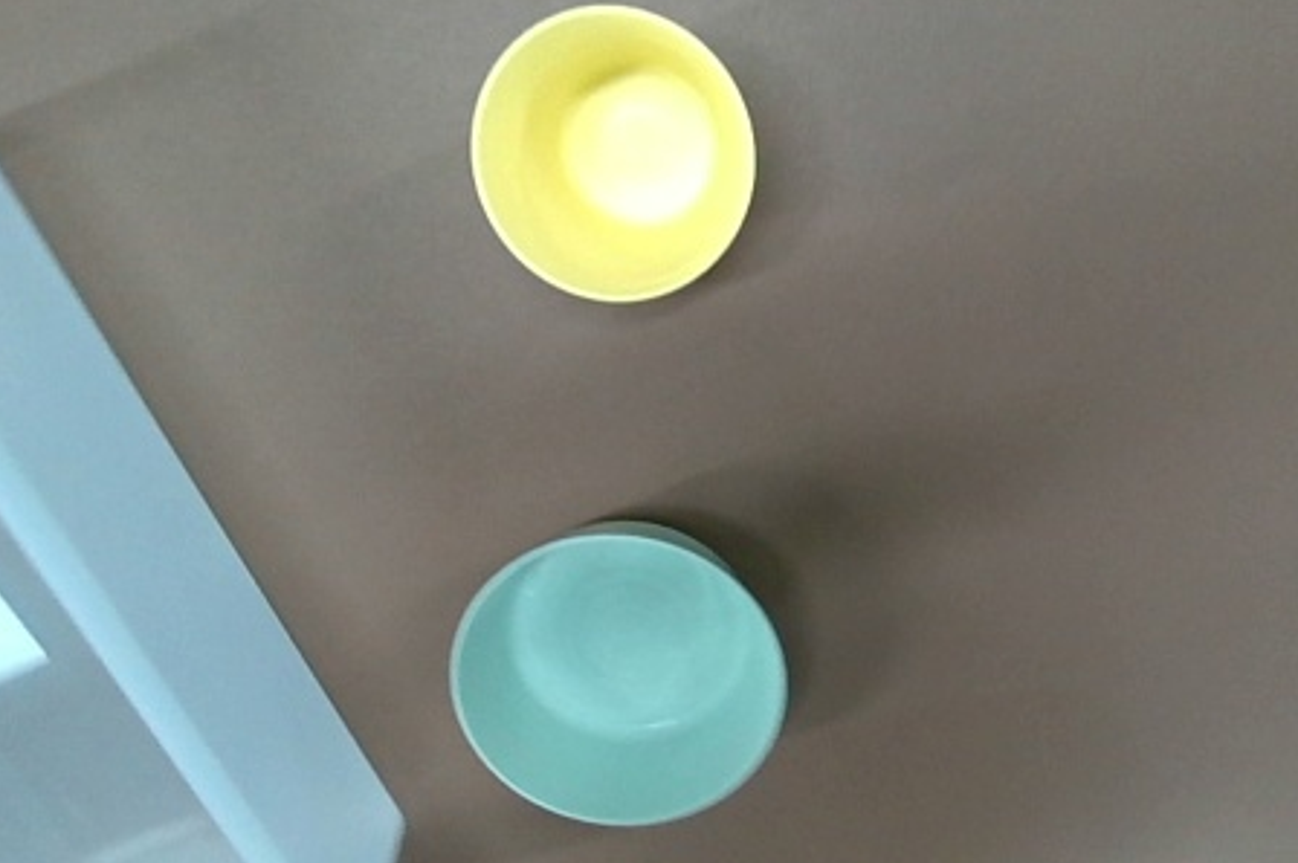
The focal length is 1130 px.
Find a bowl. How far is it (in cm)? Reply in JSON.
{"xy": [612, 160], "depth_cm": 37.2}
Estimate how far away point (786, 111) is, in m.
0.374
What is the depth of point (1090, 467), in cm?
42.7
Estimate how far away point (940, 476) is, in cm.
42.6
